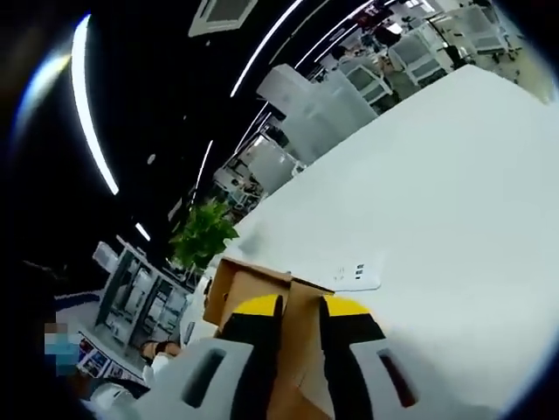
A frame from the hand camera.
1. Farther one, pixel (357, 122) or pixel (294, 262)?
pixel (357, 122)
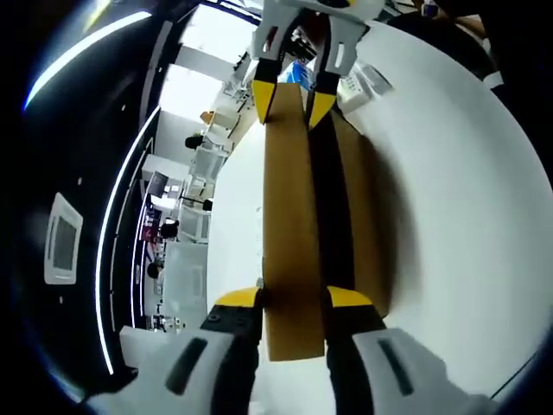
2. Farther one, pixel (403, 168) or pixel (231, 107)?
pixel (231, 107)
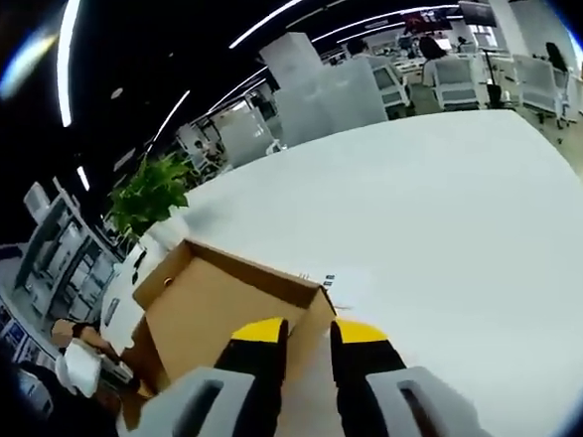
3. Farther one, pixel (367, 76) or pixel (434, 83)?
pixel (434, 83)
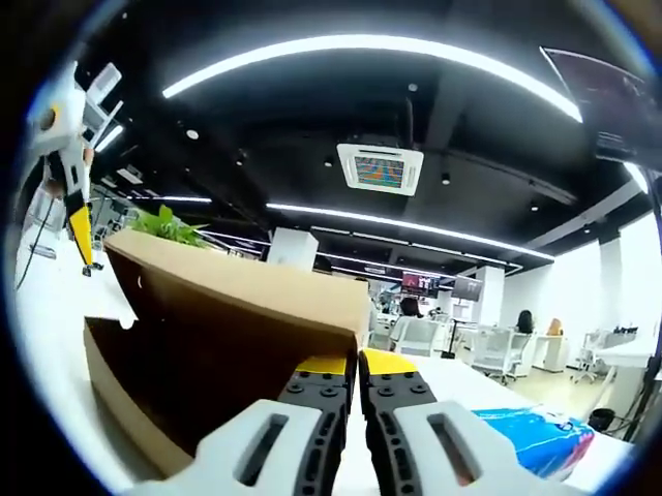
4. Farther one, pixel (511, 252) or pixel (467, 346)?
pixel (511, 252)
